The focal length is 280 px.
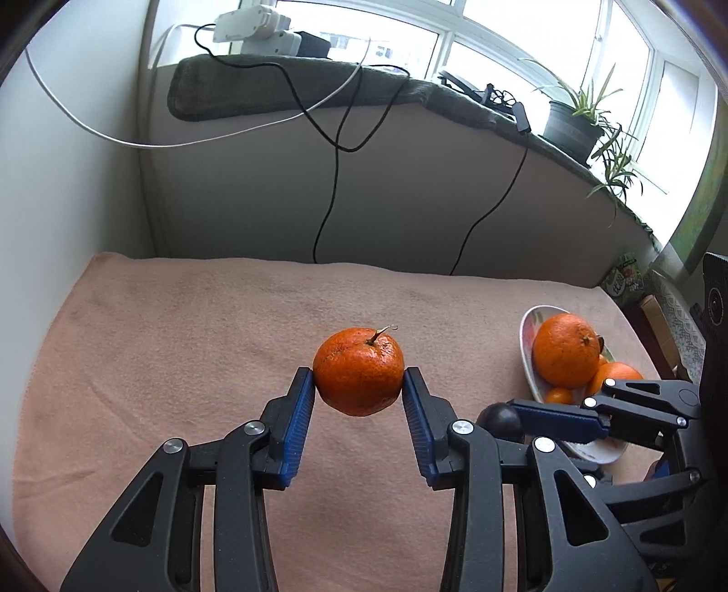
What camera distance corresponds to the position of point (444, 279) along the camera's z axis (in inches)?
11.59

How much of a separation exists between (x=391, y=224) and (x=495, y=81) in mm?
805

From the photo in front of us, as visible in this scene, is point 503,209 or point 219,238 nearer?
point 219,238

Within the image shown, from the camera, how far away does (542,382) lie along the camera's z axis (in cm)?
20.2

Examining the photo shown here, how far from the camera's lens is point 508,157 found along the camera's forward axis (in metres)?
0.344

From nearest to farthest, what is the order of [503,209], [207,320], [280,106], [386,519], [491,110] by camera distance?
1. [386,519]
2. [207,320]
3. [280,106]
4. [491,110]
5. [503,209]

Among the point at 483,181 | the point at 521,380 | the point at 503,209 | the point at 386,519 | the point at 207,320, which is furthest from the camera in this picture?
the point at 503,209

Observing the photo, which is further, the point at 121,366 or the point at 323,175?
the point at 323,175

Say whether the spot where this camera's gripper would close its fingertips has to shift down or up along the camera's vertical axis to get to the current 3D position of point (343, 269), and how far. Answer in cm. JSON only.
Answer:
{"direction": "up", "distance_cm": 6.6}

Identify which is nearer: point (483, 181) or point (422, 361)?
point (422, 361)

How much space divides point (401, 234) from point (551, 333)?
0.877ft

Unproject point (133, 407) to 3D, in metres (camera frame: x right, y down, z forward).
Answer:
(-0.142, 0.066, 0.126)

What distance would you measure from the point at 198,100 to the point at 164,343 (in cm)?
27.3

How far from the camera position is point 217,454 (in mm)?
66

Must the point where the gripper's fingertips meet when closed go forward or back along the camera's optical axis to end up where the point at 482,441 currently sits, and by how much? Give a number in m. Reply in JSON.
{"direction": "back", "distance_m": 0.061}

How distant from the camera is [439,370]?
0.206 meters

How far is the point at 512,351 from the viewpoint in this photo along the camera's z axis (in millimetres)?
238

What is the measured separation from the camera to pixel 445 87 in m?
0.274

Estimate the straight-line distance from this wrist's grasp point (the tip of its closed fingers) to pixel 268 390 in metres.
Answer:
0.070

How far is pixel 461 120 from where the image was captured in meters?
0.299

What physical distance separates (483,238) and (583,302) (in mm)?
211

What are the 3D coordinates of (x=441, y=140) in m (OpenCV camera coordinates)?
(0.110, -0.217, 0.316)

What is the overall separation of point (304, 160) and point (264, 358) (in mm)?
248

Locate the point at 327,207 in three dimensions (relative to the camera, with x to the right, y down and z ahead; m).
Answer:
(-0.042, -0.127, 0.357)

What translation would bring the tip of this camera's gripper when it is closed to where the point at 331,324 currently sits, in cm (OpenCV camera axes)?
(-2.1, -1.9, 8.2)

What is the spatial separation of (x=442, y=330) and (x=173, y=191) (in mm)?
374

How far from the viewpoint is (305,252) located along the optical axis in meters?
0.400
